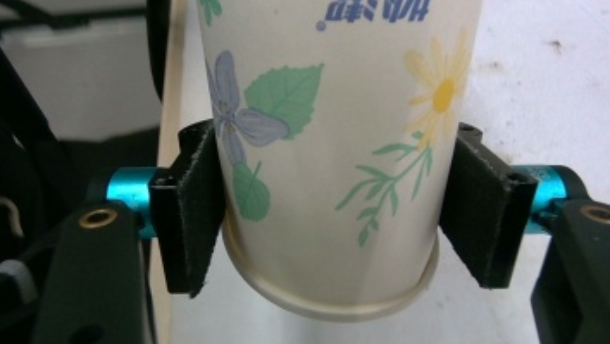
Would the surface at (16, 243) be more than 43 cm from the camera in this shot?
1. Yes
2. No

2. No

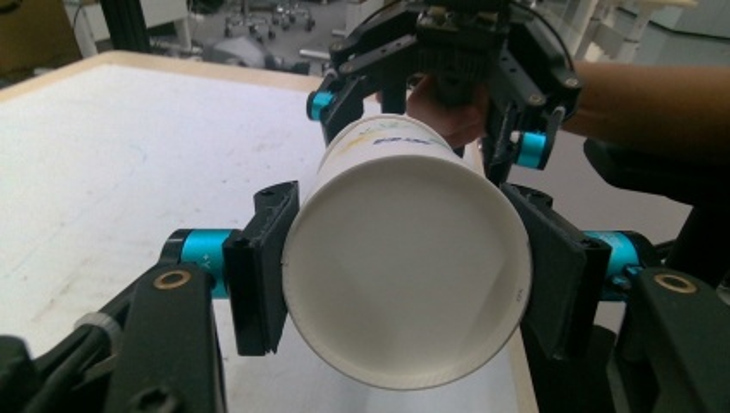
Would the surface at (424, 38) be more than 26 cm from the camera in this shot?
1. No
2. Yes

1. No

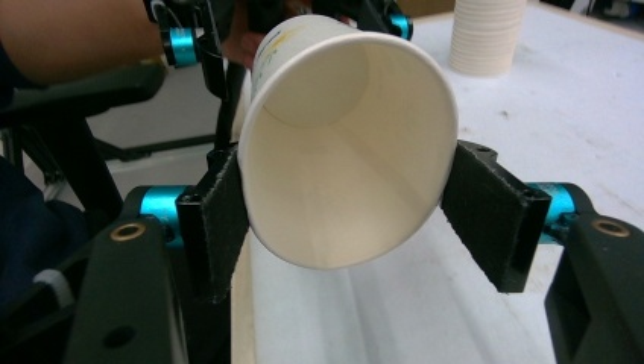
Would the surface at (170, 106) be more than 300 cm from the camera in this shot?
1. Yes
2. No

2. No

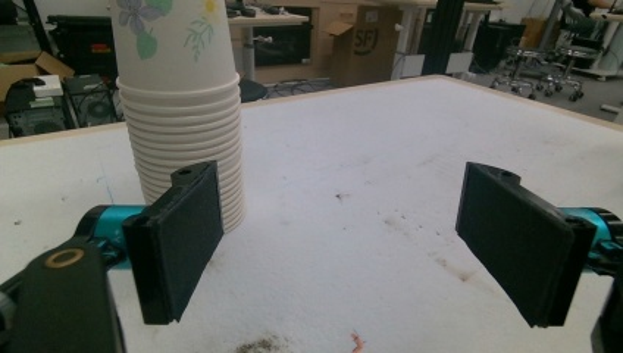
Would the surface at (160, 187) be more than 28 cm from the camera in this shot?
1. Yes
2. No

2. No

